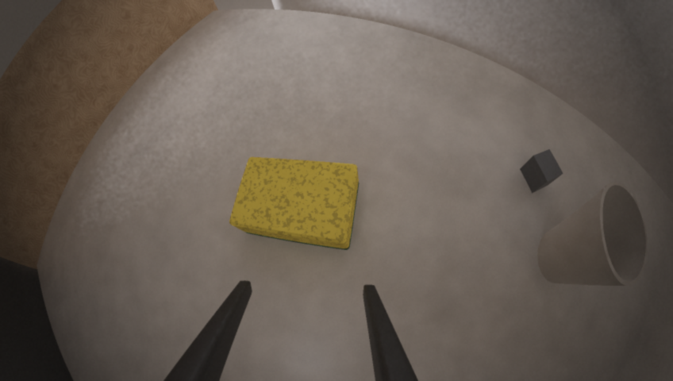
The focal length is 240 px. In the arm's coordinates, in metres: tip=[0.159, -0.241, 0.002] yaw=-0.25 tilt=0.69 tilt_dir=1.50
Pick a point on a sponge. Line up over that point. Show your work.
Sponge: pixel (298, 201)
Spot straight below the gripper: (337, 289)
Offset right in the picture ≈ -0.025 m
Offset up in the picture ≈ 0.062 m
Picture right, in the arm's axes = (cos(yaw), sin(yaw)) = (cos(-0.25), sin(-0.25)) = (0.969, -0.247)
Picture up, in the arm's axes = (-sin(yaw), cos(yaw)) = (0.247, 0.969)
Move = offset right · picture right + offset up · picture up = -0.025 · (0.969, -0.247) + 0.062 · (0.247, 0.969) = (-0.009, 0.066) m
New position = tip + move = (0.159, -0.241) + (-0.009, 0.066) = (0.150, -0.175) m
Length of the move = √((-0.009)² + 0.066²) = 0.067 m
Already lined up (within 0.02 m)? 0.067 ≥ 0.02, so no
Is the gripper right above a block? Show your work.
Block: pixel (540, 171)
Spot straight below the gripper: (337, 289)
Offset right in the picture ≈ 0.187 m
Offset up in the picture ≈ 0.082 m
Picture right, in the arm's axes = (cos(yaw), sin(yaw)) = (cos(-0.25), sin(-0.25)) = (0.969, -0.247)
Picture up, in the arm's axes = (-sin(yaw), cos(yaw)) = (0.247, 0.969)
Move = offset right · picture right + offset up · picture up = 0.187 · (0.969, -0.247) + 0.082 · (0.247, 0.969) = (0.201, 0.033) m
New position = tip + move = (0.159, -0.241) + (0.201, 0.033) = (0.360, -0.208) m
Length of the move = √(0.201² + 0.033²) = 0.204 m
Lined up (within 0.02 m)? 0.204 ≥ 0.02, so no
